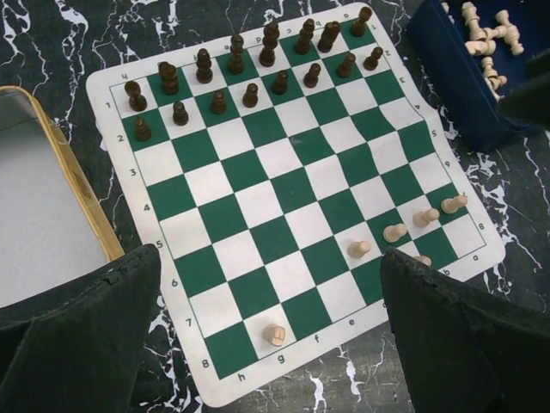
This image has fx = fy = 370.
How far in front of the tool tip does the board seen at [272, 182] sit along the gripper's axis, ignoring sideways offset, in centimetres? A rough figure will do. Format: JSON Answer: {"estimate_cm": 17}
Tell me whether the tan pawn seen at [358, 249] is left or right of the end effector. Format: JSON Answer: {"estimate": "right"}
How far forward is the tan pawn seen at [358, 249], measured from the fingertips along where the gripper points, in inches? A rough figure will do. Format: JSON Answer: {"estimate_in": 4}
